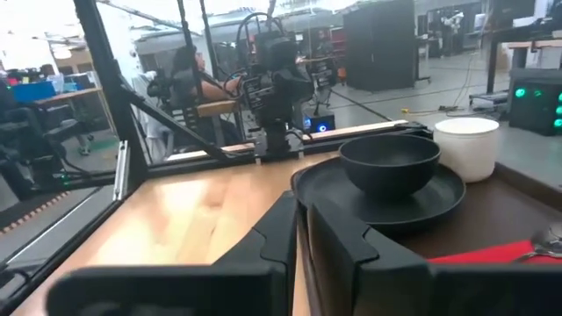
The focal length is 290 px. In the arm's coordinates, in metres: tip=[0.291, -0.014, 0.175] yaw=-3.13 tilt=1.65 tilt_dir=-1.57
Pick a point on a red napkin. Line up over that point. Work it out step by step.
Red napkin: pixel (502, 254)
Going straight down, the gripper lands: below the image
Error right in the image ≈ 0.205 m
Error up in the image ≈ 0.165 m
Image right, in the arm's axes = (cos(yaw), sin(yaw)) = (cos(-3.13), sin(-3.13)) = (-1.000, -0.012)
Image up, in the arm's axes = (-sin(yaw), cos(yaw)) = (0.012, -1.000)
Move = error right · image right + error up · image up = 0.205 · (-1.000, -0.012) + 0.165 · (0.012, -1.000) = (-0.203, -0.167) m
New position = tip + move = (0.291, -0.014) + (-0.203, -0.167) = (0.088, -0.181) m
Length of the move = √((-0.203)² + (-0.167)²) = 0.263 m
Lined up to begin with (within 0.02 m)? 0.263 ≥ 0.02, so no
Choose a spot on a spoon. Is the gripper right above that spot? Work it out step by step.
Spoon: pixel (547, 238)
Going straight down, the gripper lands: below the image
Error right in the image ≈ 0.268 m
Error up in the image ≈ 0.184 m
Image right, in the arm's axes = (cos(yaw), sin(yaw)) = (cos(-3.13), sin(-3.13)) = (-1.000, -0.012)
Image up, in the arm's axes = (-sin(yaw), cos(yaw)) = (0.012, -1.000)
Move = error right · image right + error up · image up = 0.268 · (-1.000, -0.012) + 0.184 · (0.012, -1.000) = (-0.266, -0.187) m
New position = tip + move = (0.291, -0.014) + (-0.266, -0.187) = (0.025, -0.201) m
Length of the move = √((-0.266)² + (-0.187)²) = 0.325 m
Lined up (within 0.02 m)? 0.325 ≥ 0.02, so no
